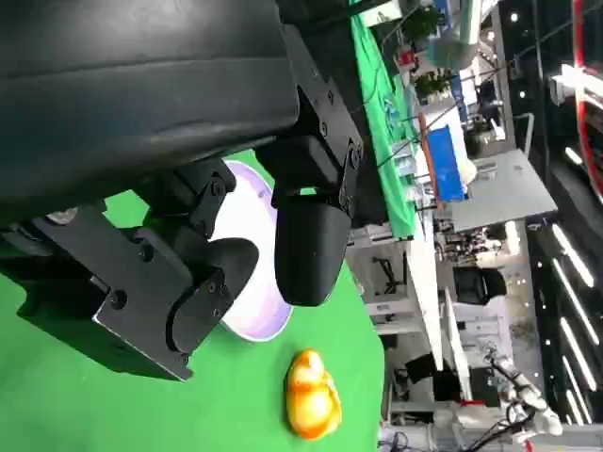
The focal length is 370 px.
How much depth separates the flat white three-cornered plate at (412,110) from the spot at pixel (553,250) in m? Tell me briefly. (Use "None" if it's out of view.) None
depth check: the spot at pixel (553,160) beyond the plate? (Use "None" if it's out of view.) yes
